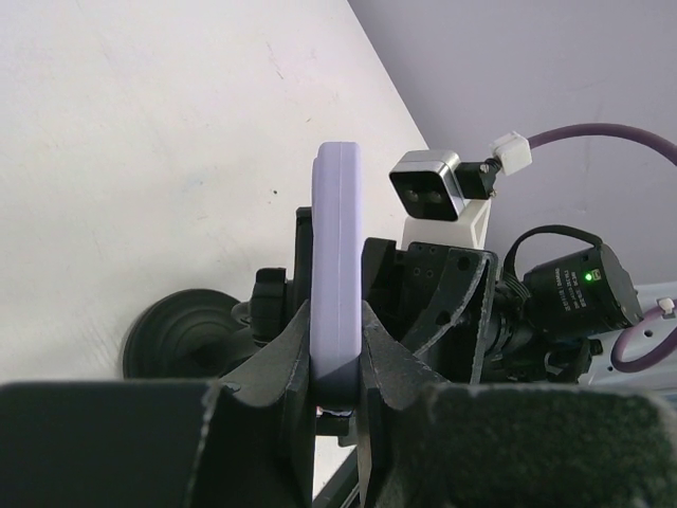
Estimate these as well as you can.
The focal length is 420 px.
Of the point at (339, 254) and the spot at (399, 259), which has the smaller depth?
point at (339, 254)

Along the viewing direction, how far away is the spot at (497, 336)? Give it in centimeters. Number only.
28.3

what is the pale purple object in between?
the dark gripper fingers

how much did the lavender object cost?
i can't tell its price from the photo.

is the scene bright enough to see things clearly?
yes, it's well lit and the main objects are easy to make out.

